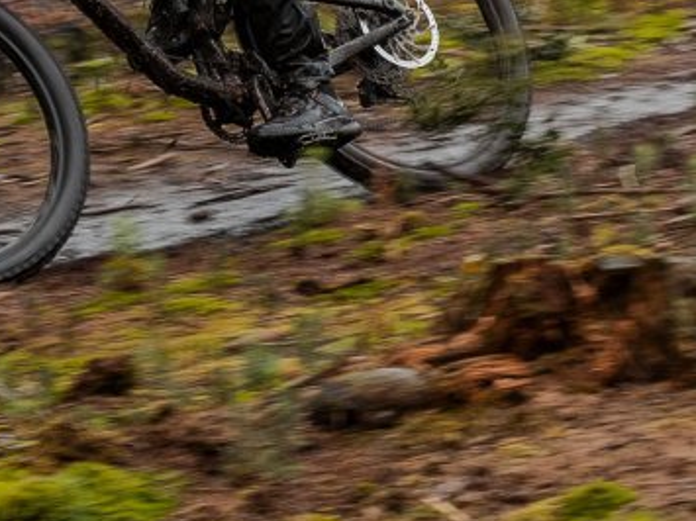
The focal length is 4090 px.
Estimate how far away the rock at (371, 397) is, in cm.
951.6
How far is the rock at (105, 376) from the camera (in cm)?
1015.6
